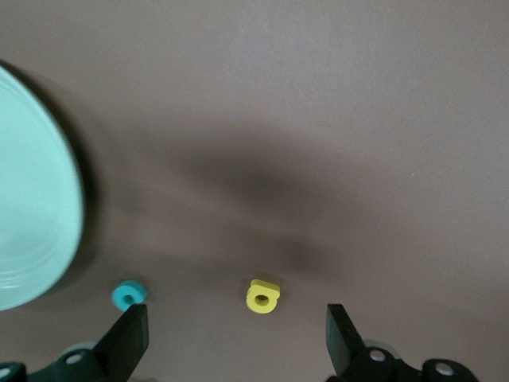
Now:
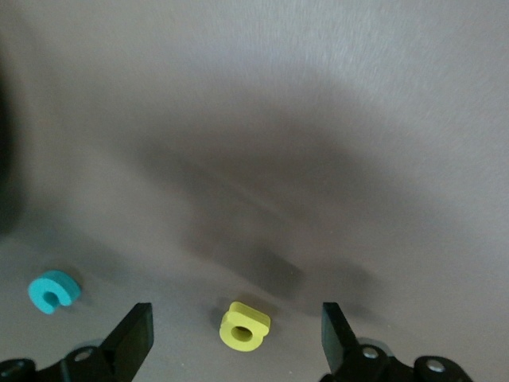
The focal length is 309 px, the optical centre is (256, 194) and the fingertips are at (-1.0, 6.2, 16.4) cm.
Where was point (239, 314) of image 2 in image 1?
[258, 286]
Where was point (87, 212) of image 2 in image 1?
[148, 234]
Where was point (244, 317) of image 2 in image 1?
[262, 288]
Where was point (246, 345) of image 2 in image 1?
[266, 308]
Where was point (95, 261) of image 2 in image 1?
[155, 268]
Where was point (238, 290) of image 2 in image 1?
[254, 271]
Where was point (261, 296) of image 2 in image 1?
[271, 272]
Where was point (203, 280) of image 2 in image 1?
[230, 267]
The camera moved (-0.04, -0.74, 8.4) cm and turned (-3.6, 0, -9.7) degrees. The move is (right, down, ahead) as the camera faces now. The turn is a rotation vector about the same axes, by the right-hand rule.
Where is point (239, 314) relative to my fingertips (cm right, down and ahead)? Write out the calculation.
Same point in image 1: (258, 286)
Lens distortion: small
With the camera's turn undone = (258, 286) rotated by (3.6, 0, 9.7) degrees = (244, 264)
Disparity in y = 264 - 314 = -50 px
Pixels from centre = 264 - 194 = 70 px
Depth = (focal length * move down - pixels from centre * move ahead) / disparity = (309 * (-0.74) - 70 * 8.4) / (-50) = (-228.66 - 588) / (-50) = -816.66 / (-50) = 16.3 cm
Right of the camera = (x - centre x) * depth / focal length = (239 - 256) * 16.3 / 309 = -0.9 cm
Down from the camera = (y - centre y) * depth / focal length = (314 - 194) * 16.3 / 309 = 6.3 cm
From the fingertips = (right, down, depth) - fingertips = (-0.9, 6.3, 16.3) - (-1.0, 6.2, 16.4) = (0.1, 0.1, -0.1) cm
Between the fingers? yes
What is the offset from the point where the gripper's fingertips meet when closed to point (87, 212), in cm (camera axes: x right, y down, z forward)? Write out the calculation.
Same point in image 1: (148, 234)
Lens distortion: small
With the camera's turn undone = (148, 234) rotated by (3.6, 0, 9.7) degrees = (145, 196)
Disparity in x = 145 - 87 = 58 px
Pixels from centre = 145 - 256 = -111 px
Depth = (focal length * move right - pixels from centre * move ahead) / disparity = (309 * (-0.04) - (-111) * 8.4) / 58 = (-12.36 - (-932.4)) / 58 = 920.04 / 58 = 15.9 cm
Right of the camera = (x - centre x) * depth / focal length = (87 - 256) * 15.9 / 309 = -8.7 cm
Down from the camera = (y - centre y) * depth / focal length = (212 - 194) * 15.9 / 309 = 0.9 cm
From the fingertips = (right, down, depth) - fingertips = (-8.7, 0.9, 15.9) - (-1.0, 6.2, 16.4) = (-7.7, -5.3, -0.5) cm
Between the fingers? no
